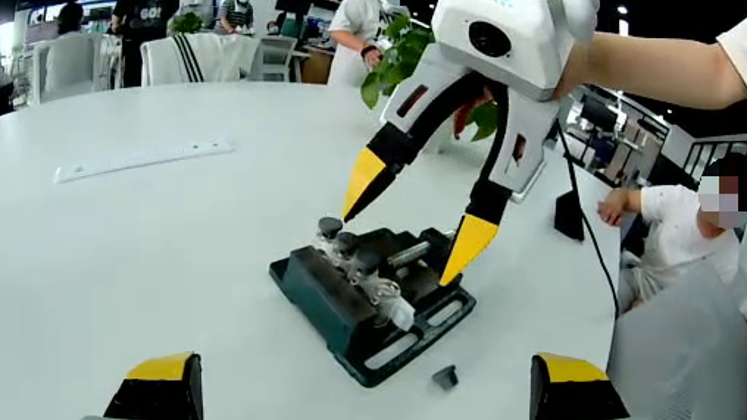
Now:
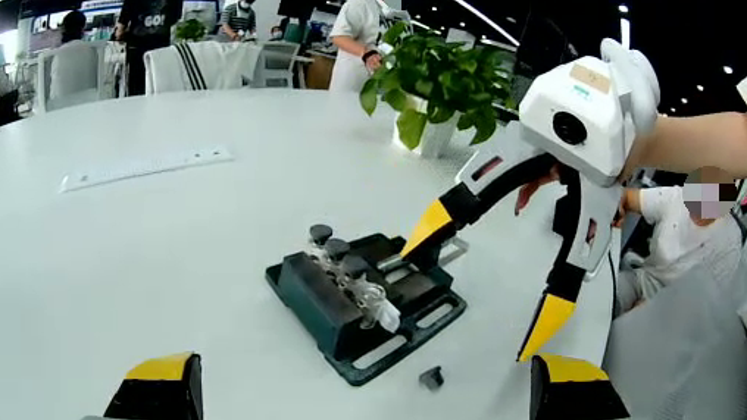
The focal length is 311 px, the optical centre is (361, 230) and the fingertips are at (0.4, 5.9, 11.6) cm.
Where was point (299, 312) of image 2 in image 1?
[306, 309]
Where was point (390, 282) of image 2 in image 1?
[401, 278]
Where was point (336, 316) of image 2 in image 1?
[348, 314]
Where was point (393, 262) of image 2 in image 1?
[403, 257]
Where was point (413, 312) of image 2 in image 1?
[424, 309]
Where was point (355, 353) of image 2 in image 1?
[366, 352]
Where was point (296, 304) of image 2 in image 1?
[303, 301]
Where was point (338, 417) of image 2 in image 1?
[346, 418]
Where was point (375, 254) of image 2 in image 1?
[384, 249]
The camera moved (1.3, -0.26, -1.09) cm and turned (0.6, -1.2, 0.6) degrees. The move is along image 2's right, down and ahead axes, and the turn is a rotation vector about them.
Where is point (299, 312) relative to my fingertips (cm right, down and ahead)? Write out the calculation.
In image 1: (306, 309)
Lens distortion: too large to triangulate
Depth by eye ≈ 23.1 cm
Right of the camera ≈ -4.8 cm
Down from the camera ≈ 6.3 cm
From the fingertips = (right, down, depth) - fingertips = (-4.8, 6.3, 23.1) - (0.4, 5.9, 11.6) = (-5.2, 0.4, 11.5) cm
Between the fingers? no
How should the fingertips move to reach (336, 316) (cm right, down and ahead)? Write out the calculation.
In image 1: (348, 314)
Lens distortion: small
Corrected for the turn = (348, 314) rotated by (-0.6, 1.2, -0.6) degrees = (355, 318)
Shift in x = 355 - 336 = 19 px
Pixels from centre = 355 - 361 = -6 px
Depth = (focal length · move right - pixels from centre · move ahead) / shift = (311 · 1.3 - (-6) · (-1.09)) / 19 = (404.3 - 6.54) / 19 = 397.76 / 19 = 20.9 cm
Right of the camera ≈ -1.8 cm
Down from the camera ≈ 5.9 cm
From the fingertips = (right, down, depth) - fingertips = (-1.8, 5.9, 20.9) - (0.4, 5.9, 11.6) = (-2.2, 0.0, 9.3) cm
Between the fingers? no
